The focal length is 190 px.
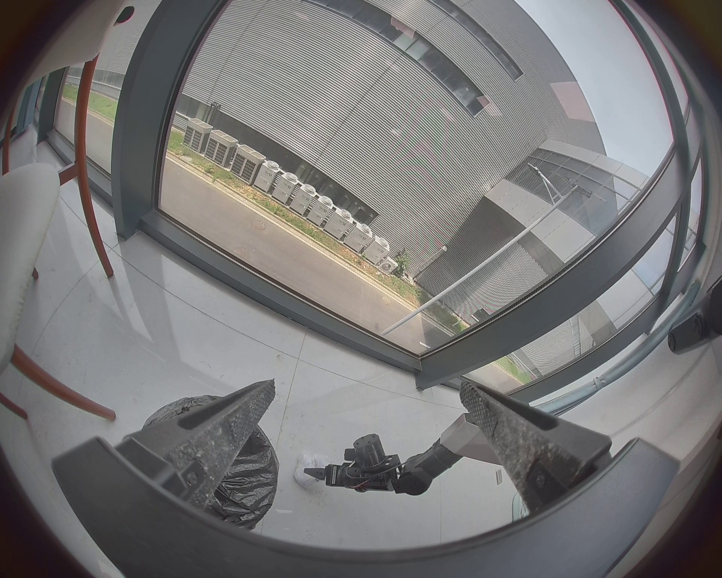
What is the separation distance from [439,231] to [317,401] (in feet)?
2.231

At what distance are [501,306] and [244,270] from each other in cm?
105.1

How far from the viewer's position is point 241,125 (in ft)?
1.192

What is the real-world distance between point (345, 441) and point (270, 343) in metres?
0.432

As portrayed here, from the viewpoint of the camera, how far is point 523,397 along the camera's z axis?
55.47 inches

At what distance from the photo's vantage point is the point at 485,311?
76.4 cm

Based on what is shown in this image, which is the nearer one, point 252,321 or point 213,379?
point 213,379

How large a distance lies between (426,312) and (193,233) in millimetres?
963

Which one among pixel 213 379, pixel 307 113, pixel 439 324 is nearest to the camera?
pixel 307 113

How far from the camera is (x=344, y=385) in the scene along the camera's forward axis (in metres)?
0.711

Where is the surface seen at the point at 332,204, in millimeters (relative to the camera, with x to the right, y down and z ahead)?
(-76, -238, 520)

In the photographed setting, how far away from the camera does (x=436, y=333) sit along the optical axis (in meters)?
0.883

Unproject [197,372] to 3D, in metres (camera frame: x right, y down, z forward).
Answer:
(-0.456, 0.234, 0.424)

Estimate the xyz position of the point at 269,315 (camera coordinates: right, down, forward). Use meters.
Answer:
(-0.335, 0.097, 0.683)

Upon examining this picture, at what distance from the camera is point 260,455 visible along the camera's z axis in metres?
0.251

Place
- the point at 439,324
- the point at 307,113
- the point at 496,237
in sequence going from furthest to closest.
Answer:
the point at 439,324
the point at 496,237
the point at 307,113

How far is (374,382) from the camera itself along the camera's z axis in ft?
2.655

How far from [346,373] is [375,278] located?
397mm

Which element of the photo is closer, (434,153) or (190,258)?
(434,153)

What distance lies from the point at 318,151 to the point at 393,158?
18.8cm

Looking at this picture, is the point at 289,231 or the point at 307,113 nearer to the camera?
the point at 307,113

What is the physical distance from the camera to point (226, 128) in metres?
0.363

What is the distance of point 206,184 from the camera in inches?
18.46
